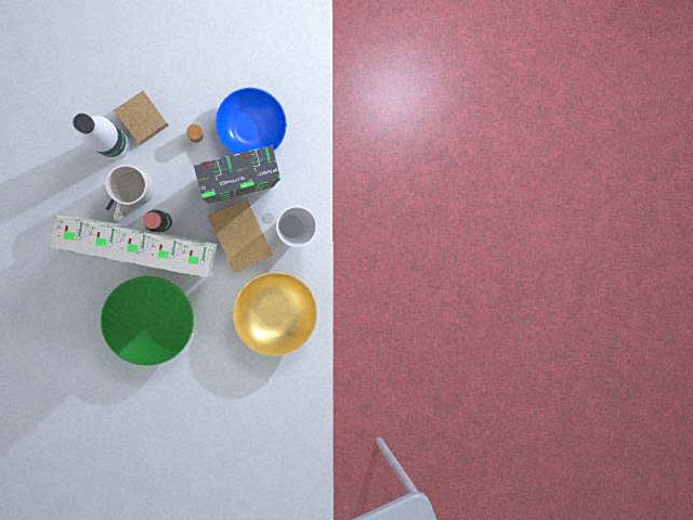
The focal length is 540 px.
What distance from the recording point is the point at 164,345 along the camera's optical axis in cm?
109.2

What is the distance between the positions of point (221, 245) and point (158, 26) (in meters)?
0.46

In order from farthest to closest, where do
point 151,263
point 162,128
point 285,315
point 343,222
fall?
point 343,222, point 285,315, point 162,128, point 151,263

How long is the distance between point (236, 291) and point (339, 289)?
90.3cm

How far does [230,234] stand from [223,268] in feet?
0.25

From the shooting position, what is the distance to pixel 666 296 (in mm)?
2287

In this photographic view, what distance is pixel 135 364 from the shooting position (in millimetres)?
1047

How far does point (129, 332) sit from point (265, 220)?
14.40 inches

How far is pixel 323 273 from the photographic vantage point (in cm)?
116.5

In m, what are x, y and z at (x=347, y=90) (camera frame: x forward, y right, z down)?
(1.970, 0.001, -0.622)

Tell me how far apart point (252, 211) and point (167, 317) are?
285 mm

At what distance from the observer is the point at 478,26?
6.750ft

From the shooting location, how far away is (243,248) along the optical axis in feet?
3.63

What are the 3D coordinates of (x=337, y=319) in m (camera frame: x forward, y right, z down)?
(2.012, -0.036, 0.222)

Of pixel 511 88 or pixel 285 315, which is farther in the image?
pixel 511 88

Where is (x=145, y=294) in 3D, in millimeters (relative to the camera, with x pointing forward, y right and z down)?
(1086, -417, 71)

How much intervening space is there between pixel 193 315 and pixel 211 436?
10.87 inches

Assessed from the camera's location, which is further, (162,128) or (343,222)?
(343,222)

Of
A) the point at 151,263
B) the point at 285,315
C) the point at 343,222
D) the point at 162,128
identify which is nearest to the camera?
the point at 151,263

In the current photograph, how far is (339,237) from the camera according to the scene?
6.547 feet

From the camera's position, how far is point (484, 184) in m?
2.10

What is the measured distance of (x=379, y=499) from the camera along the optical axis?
82.17 inches
